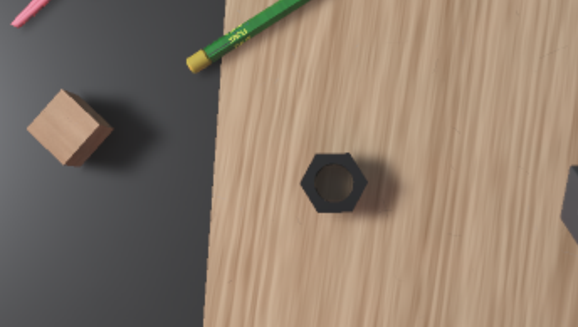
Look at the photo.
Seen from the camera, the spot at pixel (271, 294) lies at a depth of 0.409 m.
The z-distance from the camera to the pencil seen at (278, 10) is 0.406 m.
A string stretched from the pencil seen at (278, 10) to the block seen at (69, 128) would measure 0.109 m.
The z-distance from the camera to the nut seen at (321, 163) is 0.396 m.
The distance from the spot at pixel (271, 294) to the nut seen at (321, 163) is 0.064 m.
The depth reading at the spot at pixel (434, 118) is 0.407 m.
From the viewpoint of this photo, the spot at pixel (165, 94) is 0.416 m away.
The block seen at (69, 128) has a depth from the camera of 0.394 m.
